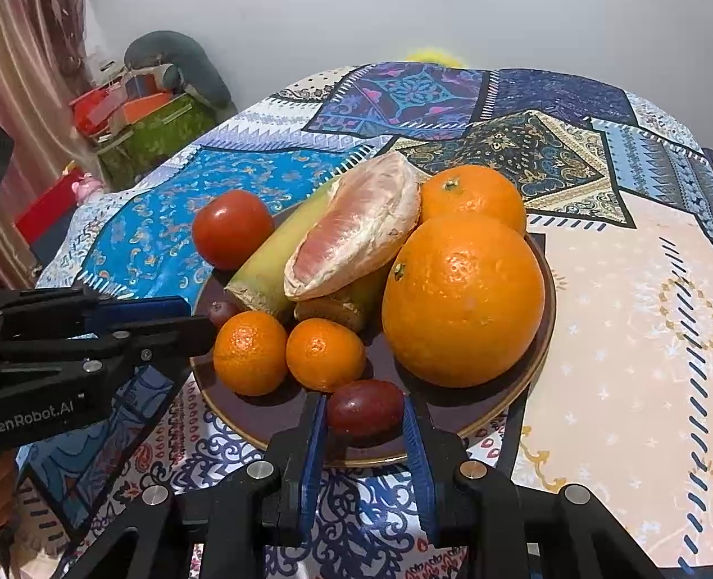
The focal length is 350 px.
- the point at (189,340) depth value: 14.0 cm
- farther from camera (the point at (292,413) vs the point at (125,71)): The point at (125,71)
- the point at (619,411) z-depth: 11.7 cm
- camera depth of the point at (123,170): 123.8 cm
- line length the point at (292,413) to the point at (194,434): 5.6 cm
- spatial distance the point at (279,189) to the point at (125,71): 183.3 cm
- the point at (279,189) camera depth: 29.5 cm
